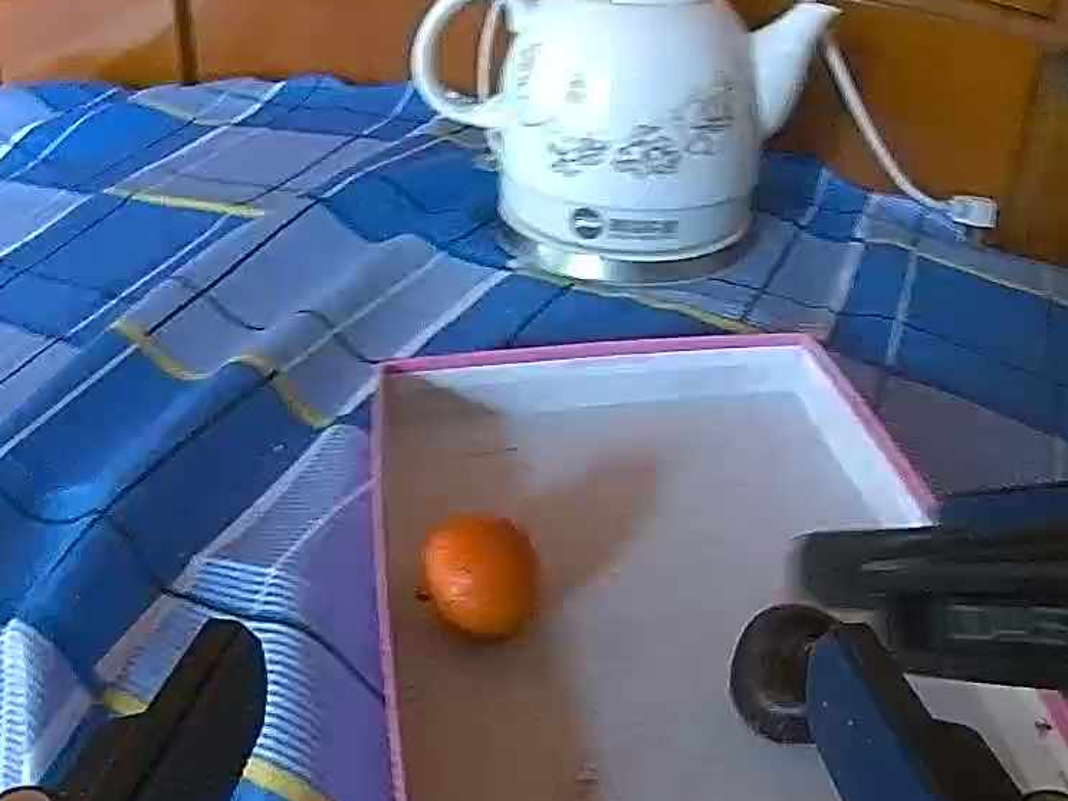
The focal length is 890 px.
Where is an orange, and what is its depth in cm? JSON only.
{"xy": [480, 574], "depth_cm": 26.0}
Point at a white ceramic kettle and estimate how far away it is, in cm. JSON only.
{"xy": [628, 111], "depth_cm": 43.0}
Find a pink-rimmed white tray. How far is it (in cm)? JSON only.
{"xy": [844, 399], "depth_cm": 34.7}
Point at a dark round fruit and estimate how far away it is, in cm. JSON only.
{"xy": [768, 672], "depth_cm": 23.9}
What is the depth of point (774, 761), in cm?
23.9
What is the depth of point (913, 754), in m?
0.083
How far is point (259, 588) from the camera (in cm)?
28.1
